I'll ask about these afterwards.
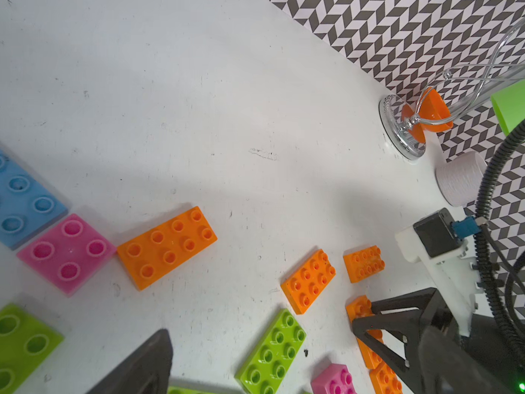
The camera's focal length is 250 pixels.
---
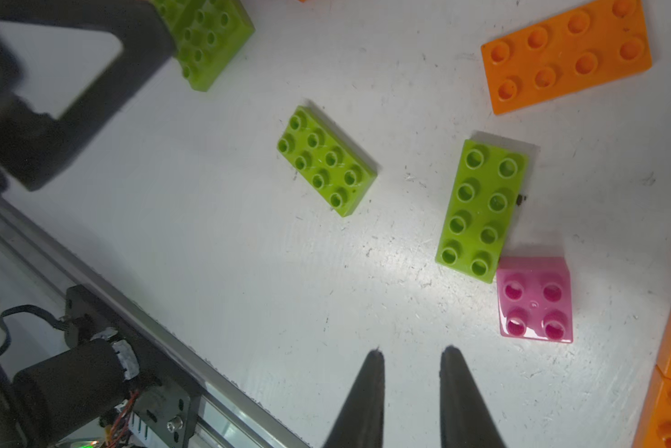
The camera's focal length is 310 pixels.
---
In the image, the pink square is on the right.
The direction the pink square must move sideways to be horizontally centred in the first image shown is right.
